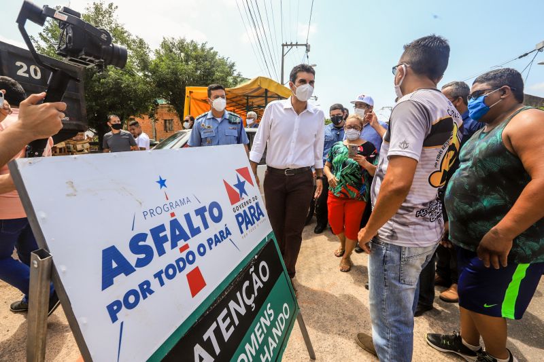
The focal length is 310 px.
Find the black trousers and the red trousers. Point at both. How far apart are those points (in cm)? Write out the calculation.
Black trousers: pixel (288, 212), depth ~ 244.1 cm
Red trousers: pixel (345, 215), depth ~ 279.0 cm
Difference across the image ~ 53.2 cm
Depth difference = 279.0 - 244.1 = 34.9 cm
Straight-line distance = sqrt(difference across the image**2 + depth difference**2) = sqrt(53.2**2 + 34.9**2) = 63.6 cm
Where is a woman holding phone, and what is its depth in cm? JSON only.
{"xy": [349, 186], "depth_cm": 268.3}
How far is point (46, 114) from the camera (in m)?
1.22
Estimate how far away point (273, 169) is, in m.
2.45
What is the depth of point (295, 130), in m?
2.38
